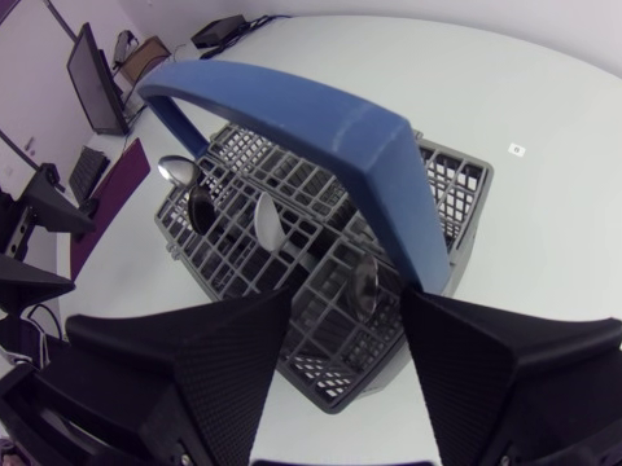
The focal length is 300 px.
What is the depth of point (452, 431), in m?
0.068
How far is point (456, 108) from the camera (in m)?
0.331
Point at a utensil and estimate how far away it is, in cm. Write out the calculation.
Location: (363, 284)
Endpoints: (361, 256), (361, 321)
Apparent span = 321 − 256 = 65 px
Physical span ≈ 3.1 cm
Depth = focal length × physical span ÷ apparent span = 300 × 3.1 ÷ 65 = 14.3 cm
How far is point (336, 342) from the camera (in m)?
0.131
